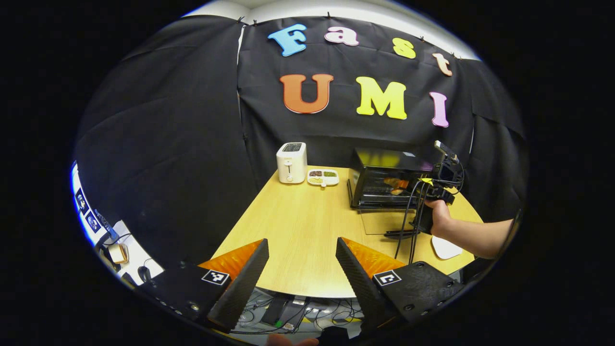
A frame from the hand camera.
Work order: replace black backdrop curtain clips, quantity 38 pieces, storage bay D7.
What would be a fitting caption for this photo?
Gripper's view of a tabletop workspace
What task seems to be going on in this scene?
Someone seems to be using a hand-held device at the black oven-like appliance on the table.
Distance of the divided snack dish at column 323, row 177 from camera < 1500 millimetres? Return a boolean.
true
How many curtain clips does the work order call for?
38 pieces
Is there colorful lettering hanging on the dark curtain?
Yes, colorful letters hang on the dark curtain.
